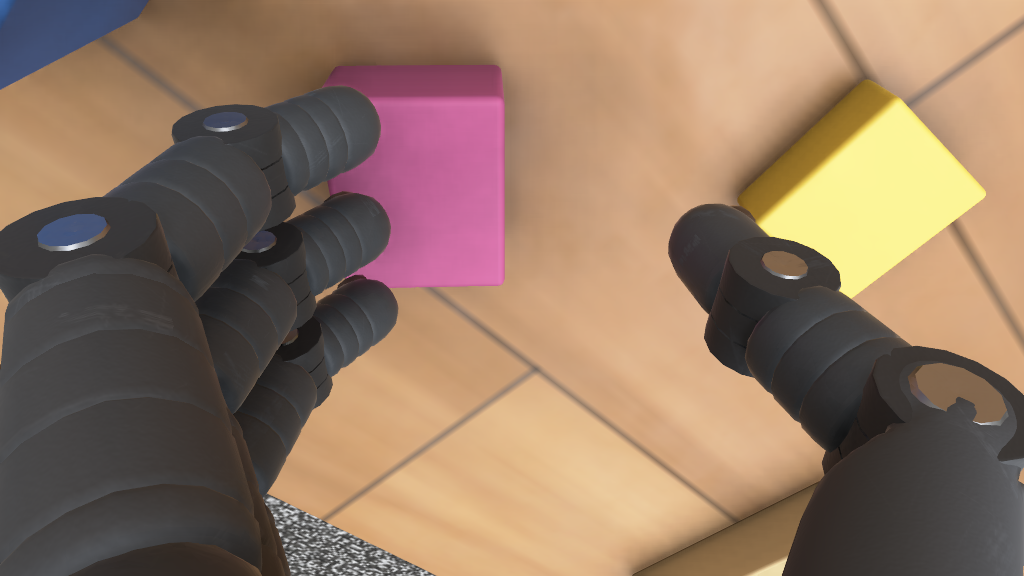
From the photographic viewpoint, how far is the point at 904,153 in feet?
0.55

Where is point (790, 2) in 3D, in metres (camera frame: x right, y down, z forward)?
(0.073, -0.074, 0.161)

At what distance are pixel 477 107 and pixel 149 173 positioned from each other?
7.9 cm

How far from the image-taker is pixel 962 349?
237 millimetres

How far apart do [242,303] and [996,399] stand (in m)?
0.11

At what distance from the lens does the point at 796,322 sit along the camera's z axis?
101 millimetres

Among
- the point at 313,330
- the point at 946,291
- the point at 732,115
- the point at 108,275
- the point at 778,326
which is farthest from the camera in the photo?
the point at 946,291

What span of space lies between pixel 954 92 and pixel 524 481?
0.689 ft

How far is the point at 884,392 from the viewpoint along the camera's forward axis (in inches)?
3.38

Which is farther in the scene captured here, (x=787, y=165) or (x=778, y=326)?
(x=787, y=165)

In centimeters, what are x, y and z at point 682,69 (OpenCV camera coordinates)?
(4.7, -6.0, 17.0)

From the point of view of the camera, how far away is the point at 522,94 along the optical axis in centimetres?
17.2

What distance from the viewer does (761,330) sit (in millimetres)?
105

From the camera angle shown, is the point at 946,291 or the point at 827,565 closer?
the point at 827,565

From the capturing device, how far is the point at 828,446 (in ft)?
0.32

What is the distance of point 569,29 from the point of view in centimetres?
16.3

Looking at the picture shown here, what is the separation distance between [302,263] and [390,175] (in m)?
0.05

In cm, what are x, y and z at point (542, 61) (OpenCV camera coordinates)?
(0.8, -6.1, 16.7)

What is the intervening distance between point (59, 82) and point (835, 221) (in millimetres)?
218

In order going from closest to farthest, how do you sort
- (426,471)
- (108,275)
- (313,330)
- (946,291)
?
1. (108,275)
2. (313,330)
3. (946,291)
4. (426,471)

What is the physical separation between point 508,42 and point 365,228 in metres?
0.07

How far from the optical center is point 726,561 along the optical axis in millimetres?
290
